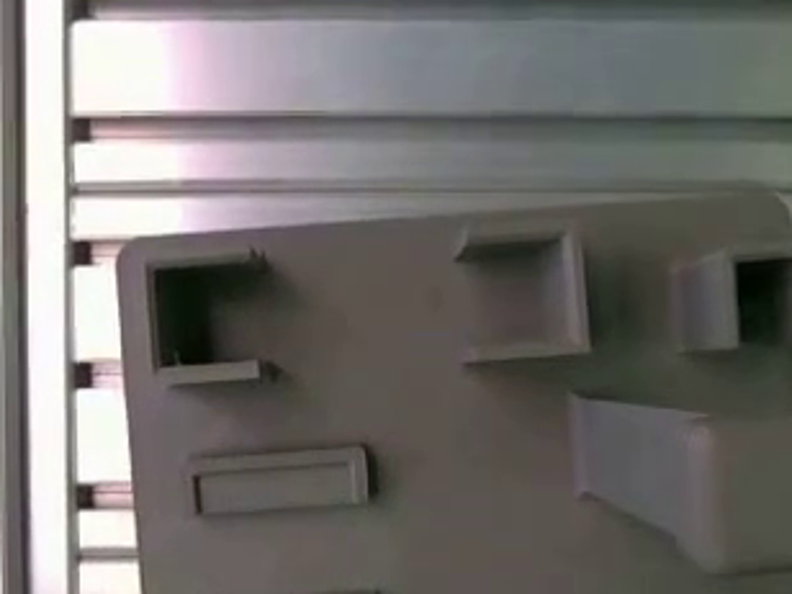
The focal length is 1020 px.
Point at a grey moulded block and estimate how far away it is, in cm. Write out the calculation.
Location: (747, 495)
Endpoints: (701, 566), (713, 417)
Size in the image = √((713 − 701)² + (566 − 417)²) = 149 px
True size ≈ 2.8 cm
Depth = focal length × true size / size in the image = 1020 × 2.8 / 149 = 19.2 cm
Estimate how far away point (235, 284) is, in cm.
32.5
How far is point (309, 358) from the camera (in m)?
0.325
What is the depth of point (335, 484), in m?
0.316
